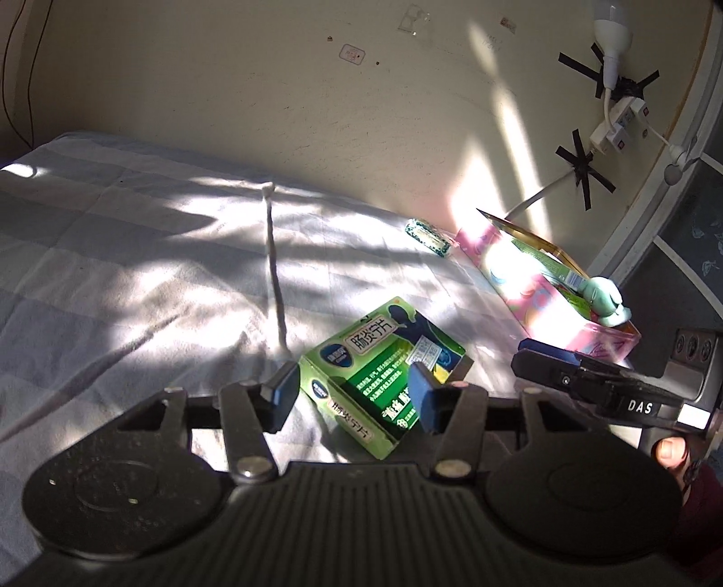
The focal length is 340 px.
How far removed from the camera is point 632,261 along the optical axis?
2.081 feet

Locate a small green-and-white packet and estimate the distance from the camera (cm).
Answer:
[428, 237], 47.9 cm

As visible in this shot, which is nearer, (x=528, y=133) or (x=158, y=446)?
(x=158, y=446)

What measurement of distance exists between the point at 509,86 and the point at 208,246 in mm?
506

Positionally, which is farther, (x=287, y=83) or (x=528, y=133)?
(x=528, y=133)

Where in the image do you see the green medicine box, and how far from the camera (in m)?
[384, 365], 0.212 m

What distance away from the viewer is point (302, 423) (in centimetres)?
19.1

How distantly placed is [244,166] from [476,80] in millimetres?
383

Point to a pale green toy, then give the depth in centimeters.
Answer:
[607,301], 41.6 centimeters

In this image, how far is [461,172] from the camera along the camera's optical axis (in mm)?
531

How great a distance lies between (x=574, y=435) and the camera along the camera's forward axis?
0.207 feet

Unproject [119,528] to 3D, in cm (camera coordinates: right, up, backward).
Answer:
(-4.0, -4.1, -3.6)

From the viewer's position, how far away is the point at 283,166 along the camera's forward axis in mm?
487

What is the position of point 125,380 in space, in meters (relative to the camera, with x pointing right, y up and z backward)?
(-0.131, -0.052, -0.158)

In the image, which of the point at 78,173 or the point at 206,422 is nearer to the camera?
the point at 206,422

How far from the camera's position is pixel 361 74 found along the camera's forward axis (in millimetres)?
410

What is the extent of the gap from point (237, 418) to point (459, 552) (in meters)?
0.061

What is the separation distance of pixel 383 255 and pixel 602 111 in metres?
0.558

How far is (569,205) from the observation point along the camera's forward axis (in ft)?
1.969

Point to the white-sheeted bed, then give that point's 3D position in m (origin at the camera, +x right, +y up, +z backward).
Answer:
(135,270), at (-0.168, 0.015, -0.223)

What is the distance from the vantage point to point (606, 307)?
42.0 cm

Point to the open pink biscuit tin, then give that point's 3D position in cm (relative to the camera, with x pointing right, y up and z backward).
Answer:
[542, 293], at (24.8, -0.4, -39.0)
